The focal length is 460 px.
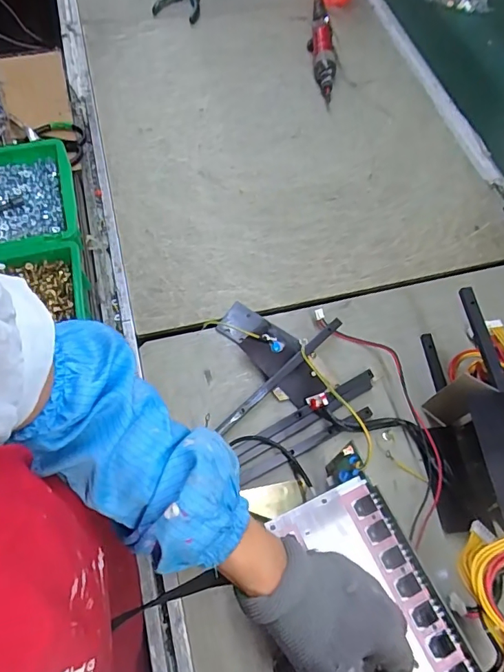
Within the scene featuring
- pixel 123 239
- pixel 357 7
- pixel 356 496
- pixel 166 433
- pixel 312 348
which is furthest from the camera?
pixel 357 7

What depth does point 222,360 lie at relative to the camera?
61.0cm

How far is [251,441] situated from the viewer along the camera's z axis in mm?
552

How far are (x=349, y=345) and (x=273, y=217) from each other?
241 mm

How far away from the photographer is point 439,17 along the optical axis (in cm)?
104.0

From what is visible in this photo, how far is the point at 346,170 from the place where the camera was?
0.77 meters

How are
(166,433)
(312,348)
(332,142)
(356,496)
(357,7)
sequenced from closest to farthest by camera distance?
1. (166,433)
2. (356,496)
3. (312,348)
4. (332,142)
5. (357,7)

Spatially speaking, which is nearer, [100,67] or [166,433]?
[166,433]

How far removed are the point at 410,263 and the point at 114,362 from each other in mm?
524

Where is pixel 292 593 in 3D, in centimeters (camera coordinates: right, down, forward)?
(2.6, 16.9, 30.8)

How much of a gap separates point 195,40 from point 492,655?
1028 mm

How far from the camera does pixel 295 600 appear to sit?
30.7 centimetres

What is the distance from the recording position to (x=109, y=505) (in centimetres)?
30.9

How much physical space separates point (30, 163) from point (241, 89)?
406 millimetres

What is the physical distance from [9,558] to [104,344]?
154 mm

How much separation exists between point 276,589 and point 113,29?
3.093 ft

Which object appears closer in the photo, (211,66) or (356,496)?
(356,496)

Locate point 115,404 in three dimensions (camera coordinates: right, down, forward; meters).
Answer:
(-0.087, 0.043, 0.293)

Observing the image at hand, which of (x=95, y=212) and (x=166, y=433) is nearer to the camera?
(x=166, y=433)

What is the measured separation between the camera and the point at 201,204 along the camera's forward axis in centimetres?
72.1

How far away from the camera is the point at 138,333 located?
0.62 metres

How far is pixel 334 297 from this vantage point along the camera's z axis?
667 mm

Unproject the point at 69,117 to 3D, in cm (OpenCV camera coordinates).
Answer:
(-29.8, -35.7, 74.4)
